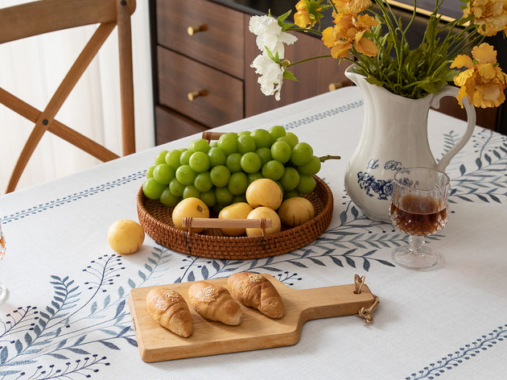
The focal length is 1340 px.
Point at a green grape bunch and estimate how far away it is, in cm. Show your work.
Position in the image: (233, 167)
Endpoints: (146, 180), (338, 157)
Size in the image = √((338 - 146)² + (180 - 157)²) = 193 px
True size ≈ 24.9 cm
Depth = focal length · true size / size in the image = 1340 · 24.9 / 193 = 172.9 cm
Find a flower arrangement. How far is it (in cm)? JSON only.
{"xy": [389, 30], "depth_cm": 162.6}
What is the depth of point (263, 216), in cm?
167.1
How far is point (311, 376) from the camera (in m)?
1.449
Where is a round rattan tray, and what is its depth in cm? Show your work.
Position in the image: (227, 243)
Endpoints: (146, 232), (329, 225)
Size in the image = √((329 - 146)² + (232 - 225)²) = 183 px
True size ≈ 23.0 cm
Depth = focal length · true size / size in the image = 1340 · 23.0 / 183 = 168.4 cm
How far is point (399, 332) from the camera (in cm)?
151.3
